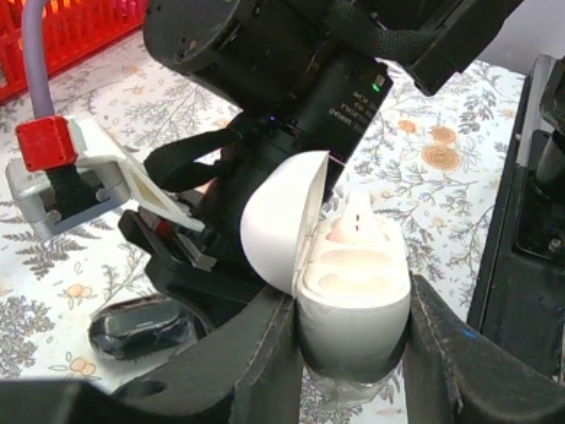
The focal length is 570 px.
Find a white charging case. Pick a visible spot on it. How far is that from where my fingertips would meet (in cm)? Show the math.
Where the fingertips would meet: at (354, 284), depth ~ 14.9 cm
White charging case: at (349, 288), depth ~ 11.3 cm
Forward = object depth - fingertip depth = 11.3 - 14.9 = -3.6 cm
Right of the fingertips ~ -0.1 cm
Down from the fingertips ~ -0.3 cm
Total distance = sqrt(forward**2 + right**2 + down**2) = sqrt((-3.6)**2 + (-0.1)**2 + (-0.3)**2) = 3.6 cm
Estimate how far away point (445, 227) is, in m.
0.507
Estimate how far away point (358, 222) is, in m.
0.132
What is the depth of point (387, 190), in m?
0.531
